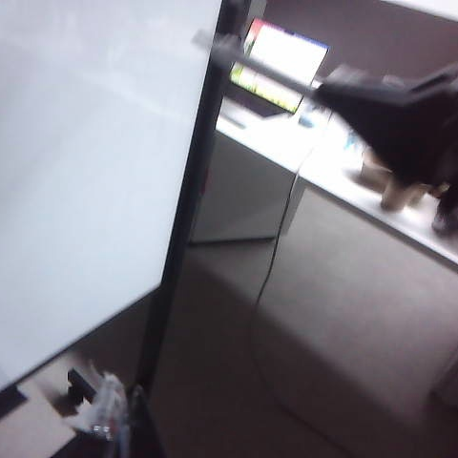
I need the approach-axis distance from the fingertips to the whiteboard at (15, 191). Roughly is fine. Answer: 34 centimetres
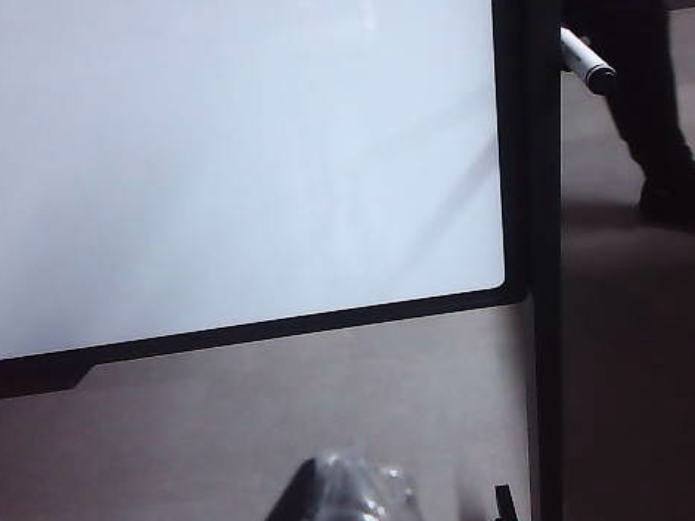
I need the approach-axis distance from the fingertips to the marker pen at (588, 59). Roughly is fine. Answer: 30 centimetres
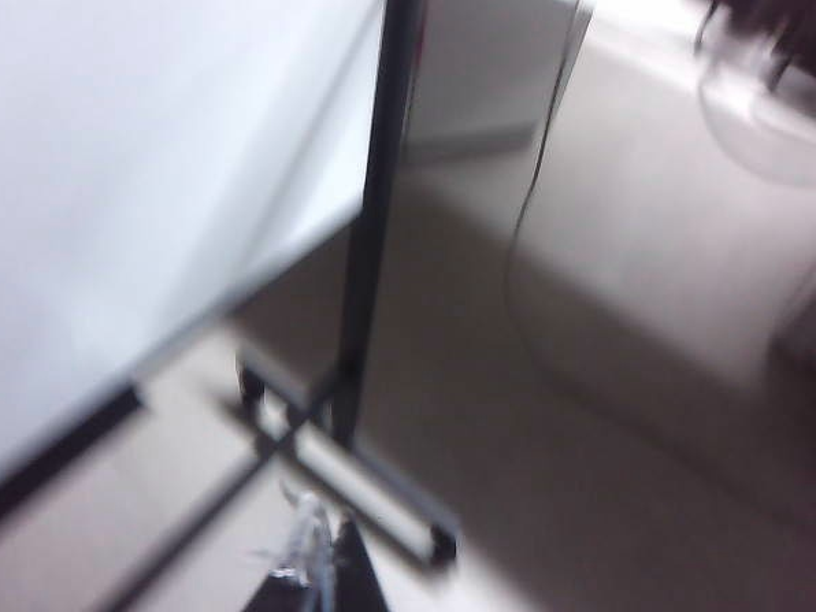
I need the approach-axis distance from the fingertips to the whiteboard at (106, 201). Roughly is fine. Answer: 31 centimetres
